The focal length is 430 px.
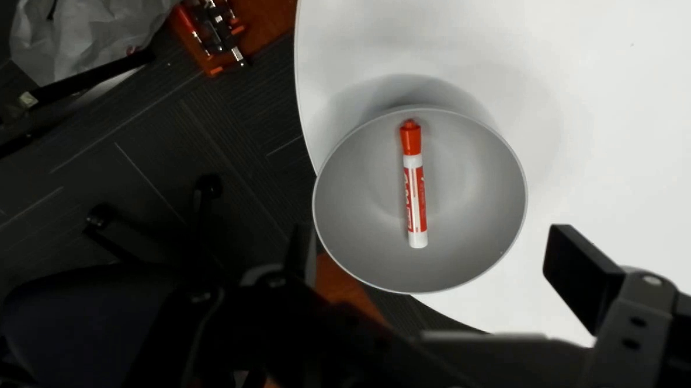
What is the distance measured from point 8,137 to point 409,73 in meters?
1.29

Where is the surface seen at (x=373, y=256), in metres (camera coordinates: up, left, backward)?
(-0.059, -0.026, -0.402)

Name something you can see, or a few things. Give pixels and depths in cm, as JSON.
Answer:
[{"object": "marker", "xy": [416, 191], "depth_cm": 38.8}, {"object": "bowl", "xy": [479, 231], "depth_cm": 39.6}]

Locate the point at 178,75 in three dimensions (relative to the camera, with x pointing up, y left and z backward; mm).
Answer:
(304, 428, -1098)

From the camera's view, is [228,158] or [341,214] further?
[228,158]

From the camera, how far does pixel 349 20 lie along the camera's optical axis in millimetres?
337

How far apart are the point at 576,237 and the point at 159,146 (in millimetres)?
1215

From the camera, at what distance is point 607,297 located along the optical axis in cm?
12.2

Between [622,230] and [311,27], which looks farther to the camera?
[622,230]

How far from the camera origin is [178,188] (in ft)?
4.09

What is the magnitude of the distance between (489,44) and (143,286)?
79.4cm

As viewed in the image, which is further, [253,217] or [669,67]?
[253,217]

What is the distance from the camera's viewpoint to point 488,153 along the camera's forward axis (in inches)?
14.23

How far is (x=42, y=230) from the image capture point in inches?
52.97

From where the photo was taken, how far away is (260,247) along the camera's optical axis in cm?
132.3

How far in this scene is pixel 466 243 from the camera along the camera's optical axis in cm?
40.3

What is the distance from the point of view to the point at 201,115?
45.06 inches

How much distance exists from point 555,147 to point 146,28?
889 millimetres
